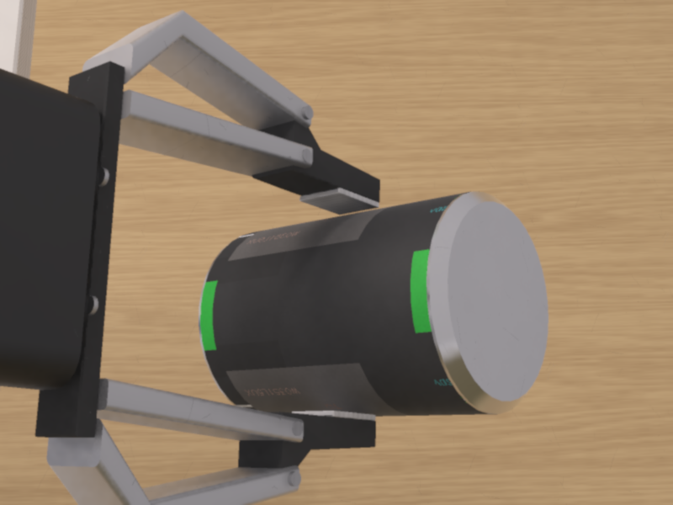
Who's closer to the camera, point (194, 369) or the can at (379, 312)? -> the can at (379, 312)
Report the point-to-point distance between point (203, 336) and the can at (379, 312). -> approx. 81 millimetres
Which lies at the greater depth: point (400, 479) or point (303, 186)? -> point (400, 479)
